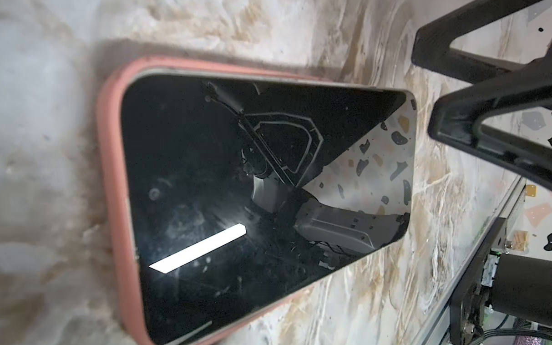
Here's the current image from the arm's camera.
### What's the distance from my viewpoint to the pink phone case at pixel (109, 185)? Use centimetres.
7.0 centimetres

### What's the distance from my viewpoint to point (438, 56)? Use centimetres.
15.5 centimetres

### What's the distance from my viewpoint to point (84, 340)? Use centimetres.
7.1 centimetres

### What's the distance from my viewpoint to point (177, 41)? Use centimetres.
9.0 centimetres

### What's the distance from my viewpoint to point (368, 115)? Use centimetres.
14.0 centimetres

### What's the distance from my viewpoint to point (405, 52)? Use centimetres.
19.9 centimetres

